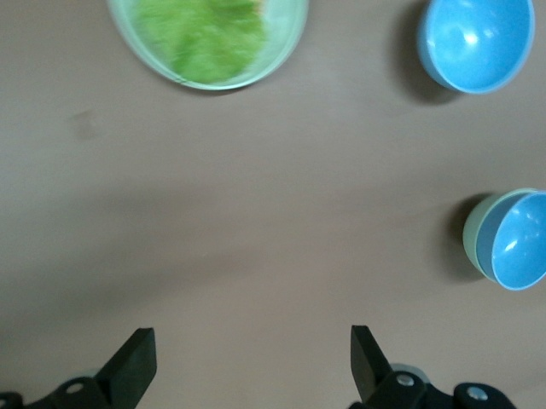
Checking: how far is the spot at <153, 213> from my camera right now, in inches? 16.0 in.
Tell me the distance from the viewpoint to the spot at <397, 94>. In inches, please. 16.8 in.
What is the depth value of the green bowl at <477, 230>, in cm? 43.0 cm.
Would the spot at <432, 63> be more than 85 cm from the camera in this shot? No.
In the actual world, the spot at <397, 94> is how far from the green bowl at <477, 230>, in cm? 20.7 cm.
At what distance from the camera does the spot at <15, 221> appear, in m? 0.378 m.
